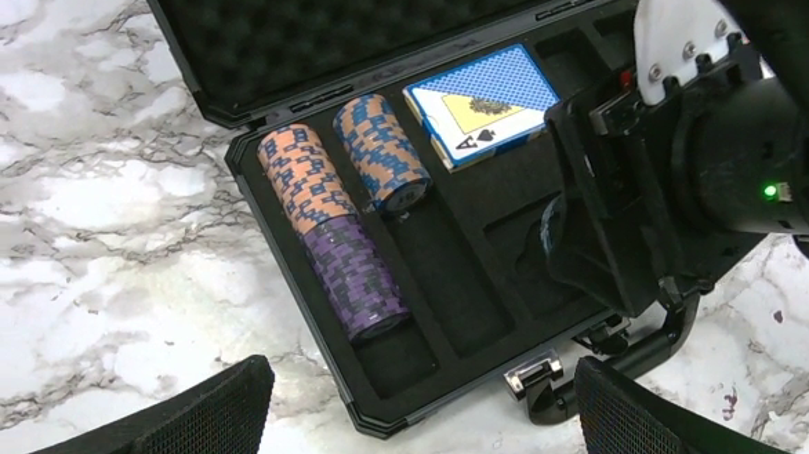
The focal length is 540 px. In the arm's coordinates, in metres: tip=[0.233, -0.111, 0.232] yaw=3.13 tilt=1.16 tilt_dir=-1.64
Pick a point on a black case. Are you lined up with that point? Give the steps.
Black case: pixel (278, 42)
Where the gripper would land, going straight down: (399, 415)
Offset right in the picture ≈ -0.083 m
Offset up in the picture ≈ 0.231 m
Picture right, in the arm's axes = (cos(yaw), sin(yaw)) = (cos(3.13), sin(3.13)) = (-1.000, 0.012)
Picture up, in the arm's axes = (-sin(yaw), cos(yaw)) = (-0.012, -1.000)
Move = offset right × picture right + offset up × picture up = -0.083 × (-1.000, 0.012) + 0.231 × (-0.012, -1.000) = (0.080, -0.232) m
New position = tip + move = (0.233, -0.111) + (0.080, -0.232) = (0.313, -0.343) m
Distance to move = √(0.080² + (-0.232)²) = 0.245 m
Lined up (within 0.02 m)? 0.245 ≥ 0.02, so no
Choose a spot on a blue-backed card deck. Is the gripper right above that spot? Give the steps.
Blue-backed card deck: pixel (479, 108)
Where the gripper would land, going straight down: (399, 415)
Offset right in the picture ≈ 0.048 m
Offset up in the picture ≈ 0.195 m
Picture right, in the arm's axes = (cos(yaw), sin(yaw)) = (cos(3.13), sin(3.13)) = (-1.000, 0.012)
Picture up, in the arm's axes = (-sin(yaw), cos(yaw)) = (-0.012, -1.000)
Move = offset right × picture right + offset up × picture up = 0.048 × (-1.000, 0.012) + 0.195 × (-0.012, -1.000) = (-0.050, -0.194) m
New position = tip + move = (0.233, -0.111) + (-0.050, -0.194) = (0.183, -0.305) m
Distance to move = √((-0.050)² + (-0.194)²) = 0.200 m
Lined up (within 0.02 m)? 0.200 ≥ 0.02, so no
